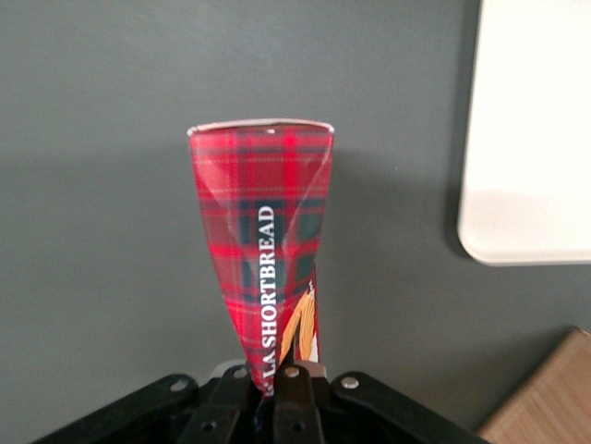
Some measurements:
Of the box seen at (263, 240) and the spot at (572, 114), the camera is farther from the spot at (572, 114).
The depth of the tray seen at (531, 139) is 289 mm.
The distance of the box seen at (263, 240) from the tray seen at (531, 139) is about 279 mm.
